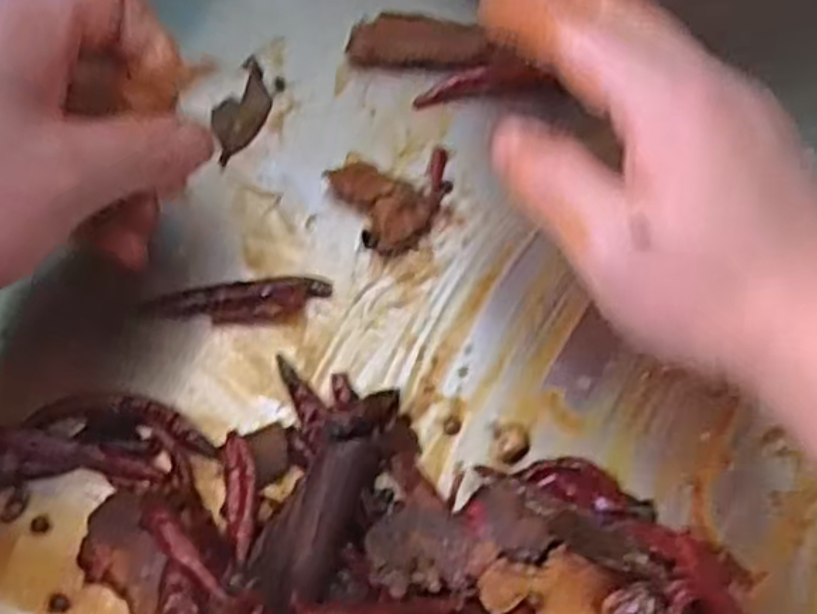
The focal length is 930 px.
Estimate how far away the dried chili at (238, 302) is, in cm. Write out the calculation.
Endpoints: (147, 312), (333, 291)
Actual size ≈ 6.3 cm
Size in pixels = √((333 - 147)² + (312 - 291)²) = 187 px
Distance = focal length · actual size / size in pixels = 930 · 6.3 / 187 = 31.3 cm
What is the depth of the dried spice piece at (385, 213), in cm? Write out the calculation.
Endpoints: (329, 188), (442, 188)
Actual size ≈ 3.9 cm
Size in pixels = 442 - 329 = 113 px
Distance = focal length · actual size / size in pixels = 930 · 3.9 / 113 = 32.1 cm
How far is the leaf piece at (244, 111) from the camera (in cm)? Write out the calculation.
Endpoints: (254, 56), (223, 167)
Actual size ≈ 4.2 cm
Size in pixels = √((254 - 223)² + (167 - 56)²) = 115 px
Distance = focal length · actual size / size in pixels = 930 · 4.2 / 115 = 34.0 cm
